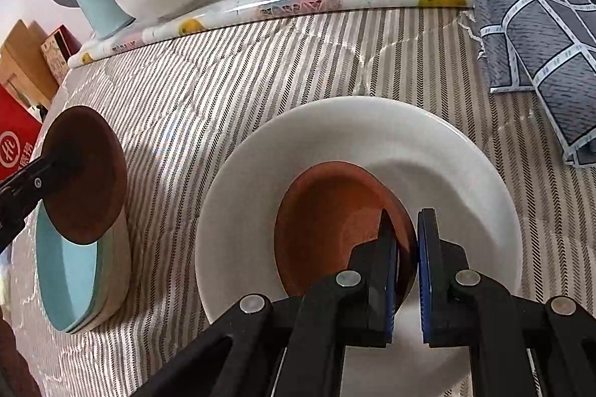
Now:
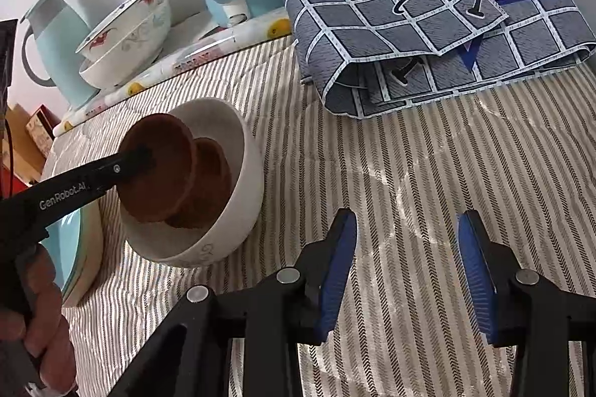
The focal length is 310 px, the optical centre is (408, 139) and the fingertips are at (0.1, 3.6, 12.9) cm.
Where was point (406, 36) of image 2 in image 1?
out of view
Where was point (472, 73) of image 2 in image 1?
out of view
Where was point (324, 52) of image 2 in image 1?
[582, 81]
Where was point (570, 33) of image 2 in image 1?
out of view
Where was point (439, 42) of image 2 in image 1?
out of view
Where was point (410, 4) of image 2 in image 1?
out of view
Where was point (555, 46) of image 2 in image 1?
out of view
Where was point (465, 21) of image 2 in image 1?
out of view
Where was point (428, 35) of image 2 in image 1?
out of view
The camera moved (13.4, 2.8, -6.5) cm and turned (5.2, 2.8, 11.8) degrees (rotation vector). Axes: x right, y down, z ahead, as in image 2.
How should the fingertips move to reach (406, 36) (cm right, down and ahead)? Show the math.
In image 1: out of view, so can't triangulate
Depth by eye ~ 24.1 cm
Right of the camera ~ -0.2 cm
Down from the camera ~ -8.3 cm
Offset = (right, down, depth) - fingertips = (-0.2, -8.3, 24.1) - (0.1, 3.6, 12.9) = (-0.3, -11.9, 11.2) cm
Would the fingertips close on that exact spot? no
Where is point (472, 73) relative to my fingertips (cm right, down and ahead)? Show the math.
In image 1: out of view, so can't triangulate
Depth by eye ~ 25.0 cm
Right of the camera ~ 5.4 cm
Down from the camera ~ -5.5 cm
Offset = (right, down, depth) - fingertips = (5.4, -5.5, 25.0) - (0.1, 3.6, 12.9) = (5.3, -9.1, 12.1) cm
Would the fingertips close on that exact spot? no
